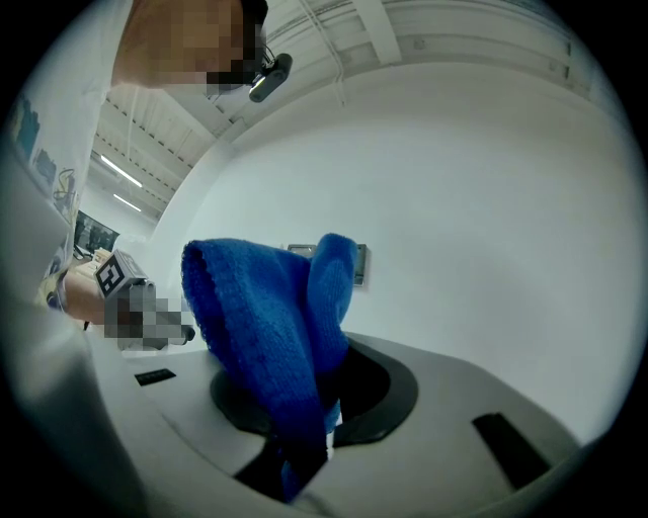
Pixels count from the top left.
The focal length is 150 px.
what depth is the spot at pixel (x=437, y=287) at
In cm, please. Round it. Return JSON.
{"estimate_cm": 22}
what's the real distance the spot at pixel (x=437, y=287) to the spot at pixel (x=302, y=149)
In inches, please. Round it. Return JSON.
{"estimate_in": 30}
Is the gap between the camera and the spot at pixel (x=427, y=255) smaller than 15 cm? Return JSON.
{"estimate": false}
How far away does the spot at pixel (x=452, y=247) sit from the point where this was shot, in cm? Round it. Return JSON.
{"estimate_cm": 23}
